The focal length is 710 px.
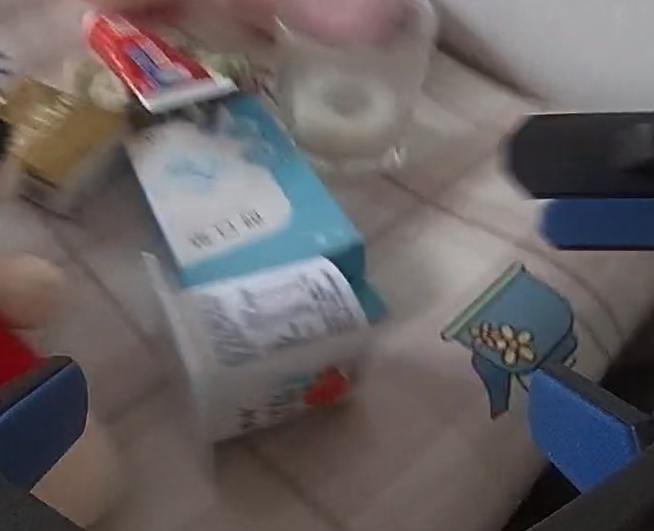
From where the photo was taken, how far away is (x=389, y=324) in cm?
25.1

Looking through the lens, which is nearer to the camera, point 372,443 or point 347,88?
point 372,443

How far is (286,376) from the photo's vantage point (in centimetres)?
19.6

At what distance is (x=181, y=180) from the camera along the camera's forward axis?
28.5 cm

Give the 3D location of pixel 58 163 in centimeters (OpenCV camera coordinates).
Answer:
(-11.4, -4.2, 28.4)

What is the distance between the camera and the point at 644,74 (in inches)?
13.09

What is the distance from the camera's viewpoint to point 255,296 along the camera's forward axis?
20.6 cm

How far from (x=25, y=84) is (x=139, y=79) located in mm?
65

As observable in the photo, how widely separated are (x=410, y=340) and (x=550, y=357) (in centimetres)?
5.0

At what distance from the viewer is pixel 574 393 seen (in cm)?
11.3

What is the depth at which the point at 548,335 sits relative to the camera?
9.66 inches

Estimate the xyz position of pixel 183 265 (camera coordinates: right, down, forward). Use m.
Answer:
(-0.052, 0.000, 0.257)

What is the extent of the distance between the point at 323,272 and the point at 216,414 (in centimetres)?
5.5

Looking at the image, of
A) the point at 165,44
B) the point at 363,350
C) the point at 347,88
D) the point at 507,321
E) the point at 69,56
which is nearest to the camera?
the point at 363,350

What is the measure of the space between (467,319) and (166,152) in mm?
144

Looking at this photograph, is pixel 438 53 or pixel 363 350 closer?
pixel 363 350

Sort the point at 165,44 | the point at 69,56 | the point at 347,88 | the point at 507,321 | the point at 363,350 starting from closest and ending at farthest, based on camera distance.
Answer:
the point at 363,350
the point at 507,321
the point at 347,88
the point at 165,44
the point at 69,56

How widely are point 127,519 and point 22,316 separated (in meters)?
0.070

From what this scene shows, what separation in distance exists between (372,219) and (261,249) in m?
0.058

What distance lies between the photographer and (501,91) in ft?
1.205

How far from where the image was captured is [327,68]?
282 millimetres

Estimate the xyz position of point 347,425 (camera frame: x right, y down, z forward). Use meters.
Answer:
(0.007, 0.052, 0.225)

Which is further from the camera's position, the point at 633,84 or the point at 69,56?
the point at 69,56
